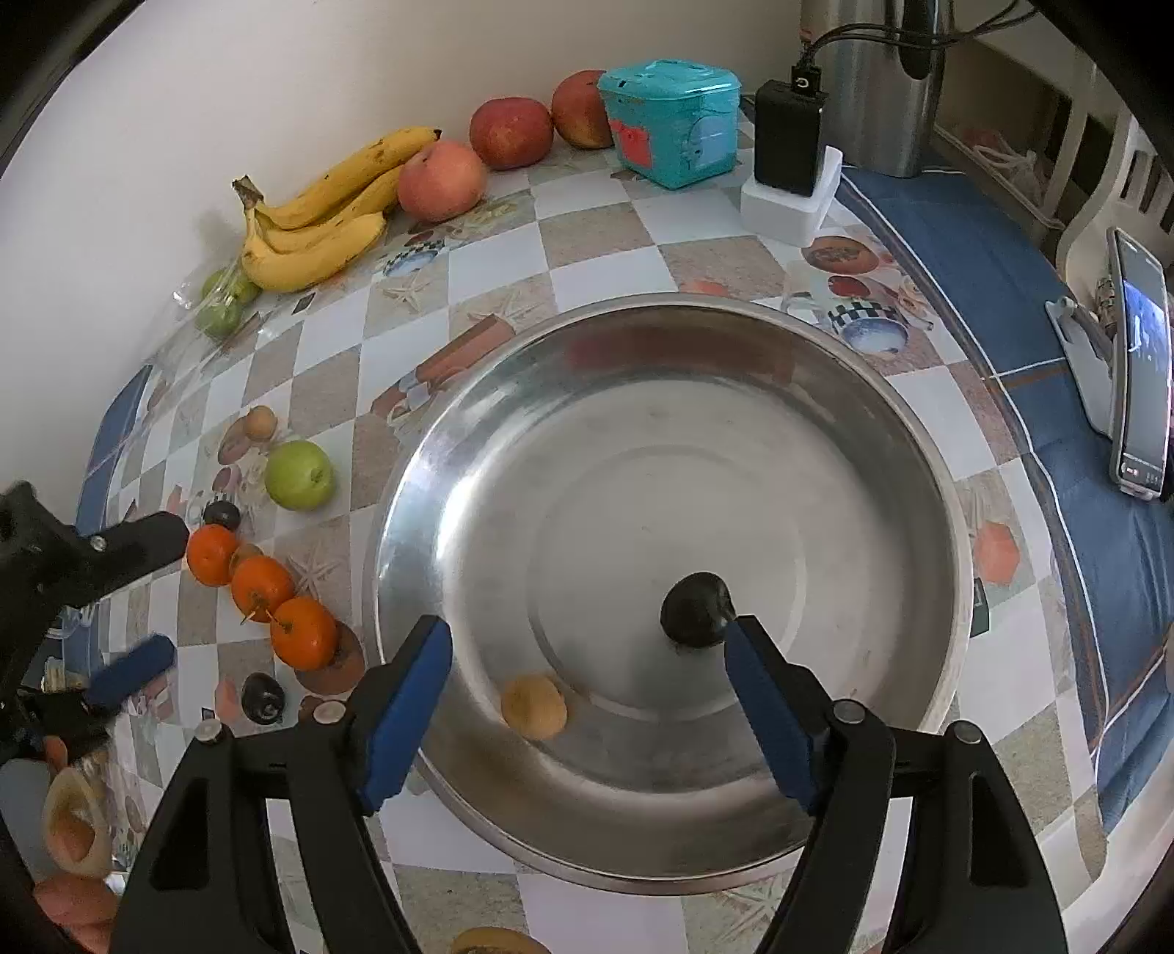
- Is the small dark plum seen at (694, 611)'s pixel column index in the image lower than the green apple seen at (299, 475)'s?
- No
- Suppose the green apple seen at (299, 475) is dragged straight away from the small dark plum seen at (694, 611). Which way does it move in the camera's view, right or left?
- Left
